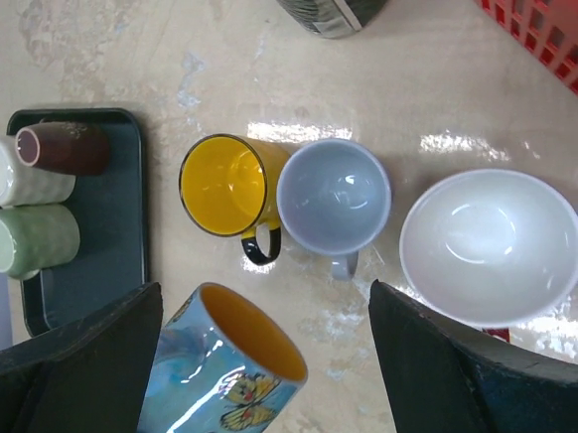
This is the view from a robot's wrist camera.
Operator: The gripper must shift which way to line up with the iridescent blue butterfly-printed ceramic mug, left or right?
A: right
B: left
Robot: B
Operator: In the direction the gripper is pointing, how far off is the white cup at (7, 184)?
A: 10.2 cm
B: 16.3 cm
C: 26.1 cm
Robot: C
Operator: How far left or right of the fingertips is the white cup at (7, 184)?
A: left 30.4 cm
B: right 30.4 cm
Robot: A
